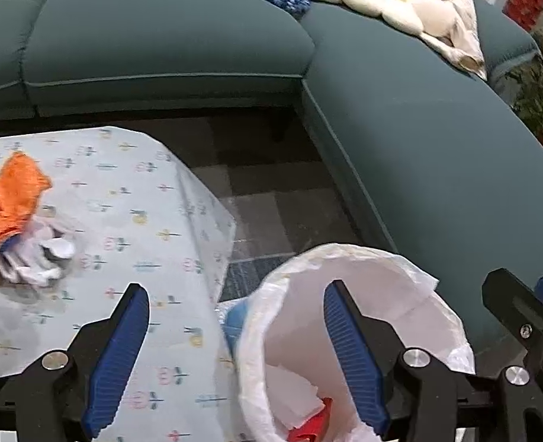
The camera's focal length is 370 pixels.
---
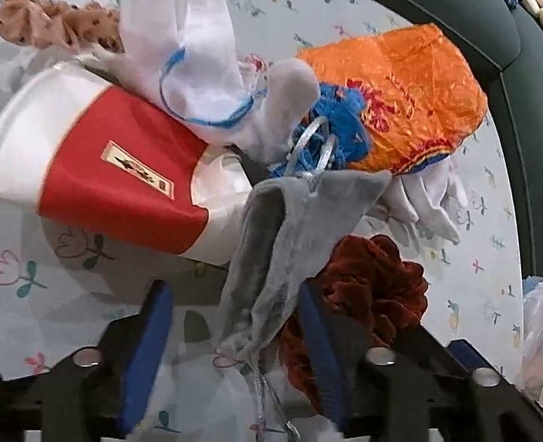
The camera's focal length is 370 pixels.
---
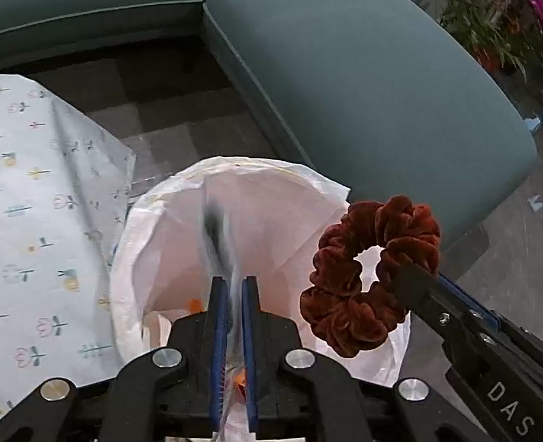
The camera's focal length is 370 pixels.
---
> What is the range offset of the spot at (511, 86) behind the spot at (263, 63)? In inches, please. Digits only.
64.4
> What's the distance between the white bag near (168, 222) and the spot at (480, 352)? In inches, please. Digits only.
9.8
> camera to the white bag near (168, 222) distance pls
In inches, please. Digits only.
11.5
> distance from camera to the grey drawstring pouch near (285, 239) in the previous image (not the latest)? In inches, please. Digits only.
4.4
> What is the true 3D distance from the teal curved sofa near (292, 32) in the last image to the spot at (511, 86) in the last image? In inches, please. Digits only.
101.7
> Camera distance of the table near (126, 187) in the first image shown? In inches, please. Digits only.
14.8
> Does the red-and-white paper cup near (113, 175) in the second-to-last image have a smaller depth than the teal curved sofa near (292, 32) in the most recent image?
yes
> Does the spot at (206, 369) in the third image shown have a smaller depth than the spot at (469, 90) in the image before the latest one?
yes
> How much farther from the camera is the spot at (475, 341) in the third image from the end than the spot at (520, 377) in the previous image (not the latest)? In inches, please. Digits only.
10.9
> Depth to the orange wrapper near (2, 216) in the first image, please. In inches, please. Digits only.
10.6
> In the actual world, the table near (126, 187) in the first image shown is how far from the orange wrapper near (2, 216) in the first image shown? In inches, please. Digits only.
5.6
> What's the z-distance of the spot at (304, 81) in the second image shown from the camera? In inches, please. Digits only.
4.7
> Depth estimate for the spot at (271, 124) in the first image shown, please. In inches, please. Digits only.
47.4
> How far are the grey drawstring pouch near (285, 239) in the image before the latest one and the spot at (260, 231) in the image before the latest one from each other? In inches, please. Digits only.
0.3
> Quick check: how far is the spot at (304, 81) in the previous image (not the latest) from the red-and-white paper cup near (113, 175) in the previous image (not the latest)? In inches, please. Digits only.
2.8
